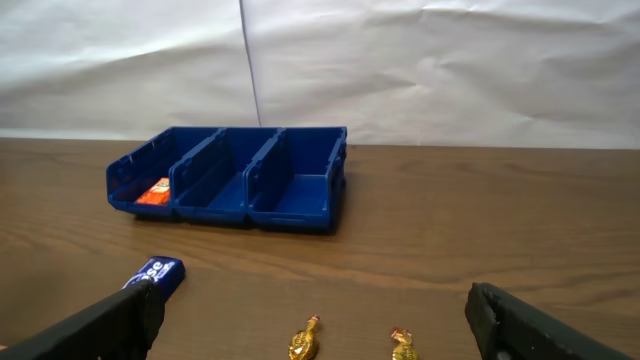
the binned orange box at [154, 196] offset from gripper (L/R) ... left by 23 centimeters
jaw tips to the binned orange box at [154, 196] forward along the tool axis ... 30 centimeters
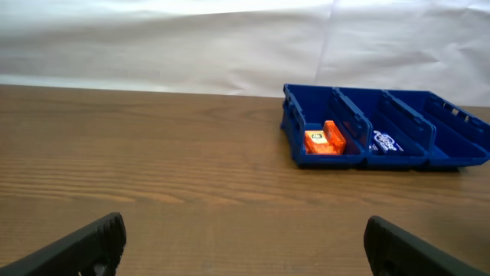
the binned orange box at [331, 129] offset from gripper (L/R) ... right by 13 centimeters
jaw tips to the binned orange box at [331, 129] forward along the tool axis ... 31 centimeters
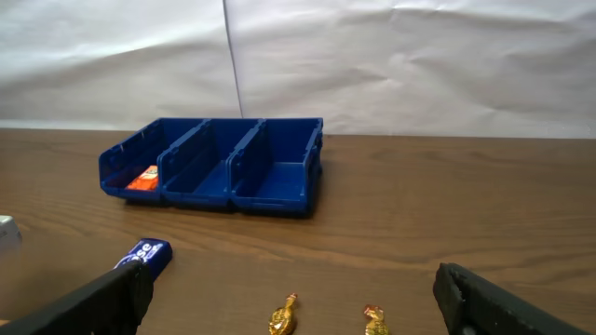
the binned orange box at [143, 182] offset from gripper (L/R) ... left by 23 centimeters
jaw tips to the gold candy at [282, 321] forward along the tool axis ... 9 centimeters
